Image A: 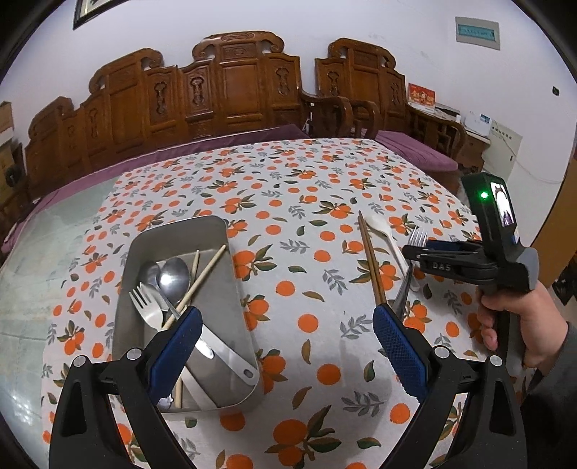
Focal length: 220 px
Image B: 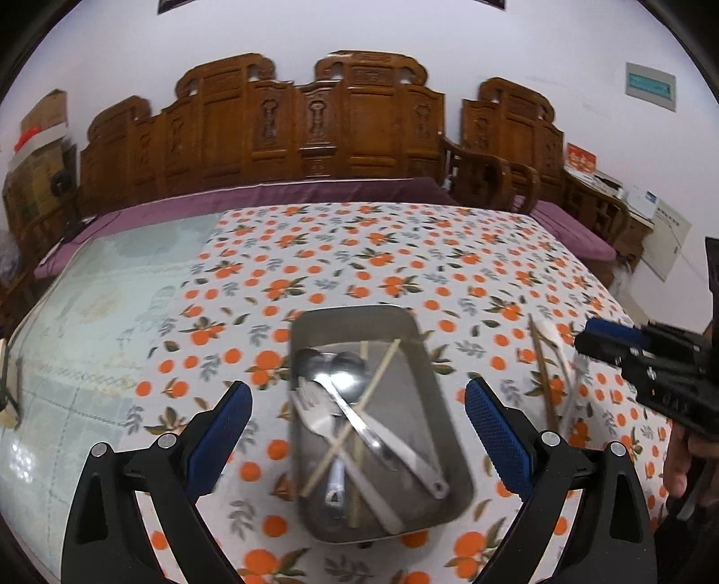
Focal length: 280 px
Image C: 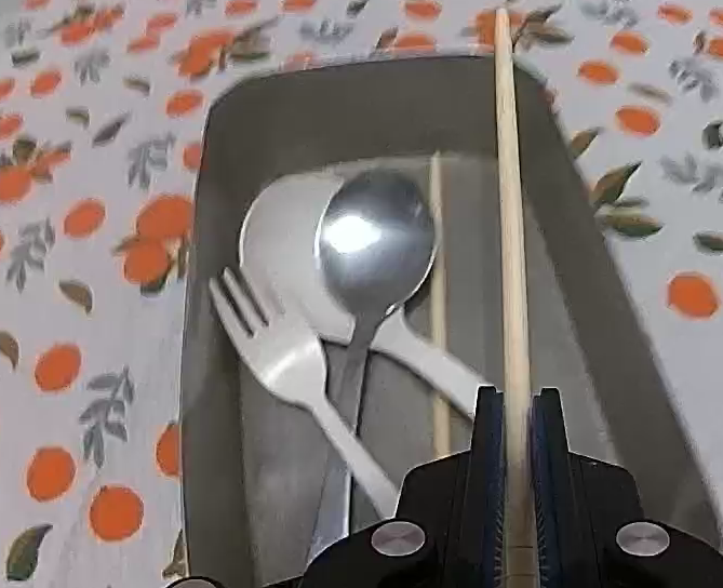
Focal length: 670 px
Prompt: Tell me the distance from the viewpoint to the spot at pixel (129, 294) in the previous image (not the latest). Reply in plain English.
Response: Its depth is about 14.3 inches.

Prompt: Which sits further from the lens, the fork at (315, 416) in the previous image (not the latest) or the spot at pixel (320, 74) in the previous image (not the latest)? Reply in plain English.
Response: The spot at pixel (320, 74) in the previous image (not the latest) lies farther out.

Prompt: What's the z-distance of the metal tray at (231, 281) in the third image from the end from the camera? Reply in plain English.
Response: Maybe 9.7 inches.

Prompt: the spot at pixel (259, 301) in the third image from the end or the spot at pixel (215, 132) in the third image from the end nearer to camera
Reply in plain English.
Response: The nearer one is the spot at pixel (259, 301) in the third image from the end.

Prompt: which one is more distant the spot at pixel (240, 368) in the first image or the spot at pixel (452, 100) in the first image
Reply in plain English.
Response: My answer is the spot at pixel (452, 100) in the first image.

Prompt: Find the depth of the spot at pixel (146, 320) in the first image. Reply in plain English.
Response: It's about 7.4 inches away.

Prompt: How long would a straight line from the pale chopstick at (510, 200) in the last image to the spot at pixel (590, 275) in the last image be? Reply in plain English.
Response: About 2.2 inches.

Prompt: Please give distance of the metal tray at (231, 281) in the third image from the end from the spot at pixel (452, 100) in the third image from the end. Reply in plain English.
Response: That's roughly 86.2 inches.

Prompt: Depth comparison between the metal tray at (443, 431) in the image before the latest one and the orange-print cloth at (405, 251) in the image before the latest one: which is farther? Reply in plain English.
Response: It's the orange-print cloth.

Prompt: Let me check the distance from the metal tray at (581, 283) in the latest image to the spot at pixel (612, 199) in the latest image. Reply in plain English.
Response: About 2.7 inches.

